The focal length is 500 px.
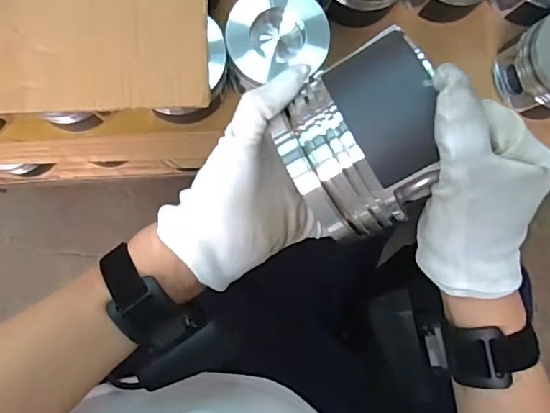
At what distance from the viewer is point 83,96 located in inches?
20.37

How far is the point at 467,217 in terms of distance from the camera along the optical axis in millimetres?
291

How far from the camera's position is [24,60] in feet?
1.669

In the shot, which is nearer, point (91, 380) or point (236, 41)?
point (91, 380)

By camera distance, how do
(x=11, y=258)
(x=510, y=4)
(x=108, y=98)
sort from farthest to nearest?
(x=11, y=258)
(x=510, y=4)
(x=108, y=98)

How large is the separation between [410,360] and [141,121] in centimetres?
42.0

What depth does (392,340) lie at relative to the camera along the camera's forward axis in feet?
1.178

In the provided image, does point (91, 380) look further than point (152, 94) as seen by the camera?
No

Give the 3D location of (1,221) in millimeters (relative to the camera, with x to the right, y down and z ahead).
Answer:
(-530, 30, 944)

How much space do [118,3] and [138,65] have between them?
75 mm

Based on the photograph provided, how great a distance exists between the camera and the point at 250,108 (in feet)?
1.013

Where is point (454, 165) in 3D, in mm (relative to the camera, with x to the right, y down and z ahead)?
(94, -22, 273)

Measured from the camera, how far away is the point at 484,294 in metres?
0.310

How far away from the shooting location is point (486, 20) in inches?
26.05

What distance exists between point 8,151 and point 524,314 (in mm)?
579

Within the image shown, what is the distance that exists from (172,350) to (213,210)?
0.332 feet

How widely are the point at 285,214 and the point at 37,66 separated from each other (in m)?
0.337

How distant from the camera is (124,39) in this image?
1.703 feet

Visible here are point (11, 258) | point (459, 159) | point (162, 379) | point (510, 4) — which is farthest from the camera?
point (11, 258)

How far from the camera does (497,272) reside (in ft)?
1.010

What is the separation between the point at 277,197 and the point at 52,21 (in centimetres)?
34.7

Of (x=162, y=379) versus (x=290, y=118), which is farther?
(x=162, y=379)

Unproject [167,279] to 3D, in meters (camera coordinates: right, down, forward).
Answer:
(-0.068, 0.045, 0.317)
